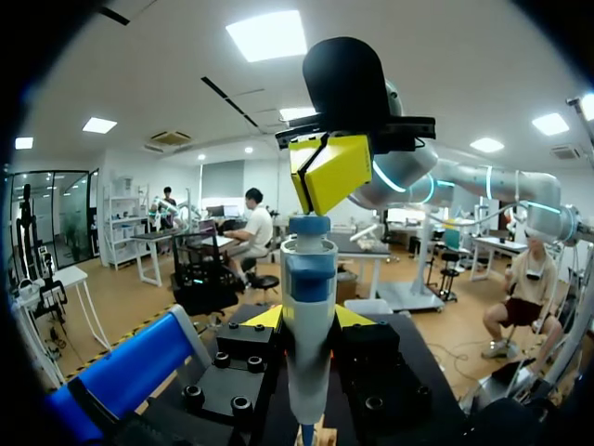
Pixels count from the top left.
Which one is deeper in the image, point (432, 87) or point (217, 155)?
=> point (217, 155)
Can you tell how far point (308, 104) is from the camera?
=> roughly 2.42 metres
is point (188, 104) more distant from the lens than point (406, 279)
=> no
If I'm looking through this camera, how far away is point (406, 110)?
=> roughly 2.21 metres
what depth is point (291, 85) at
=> roughly 1.89 metres
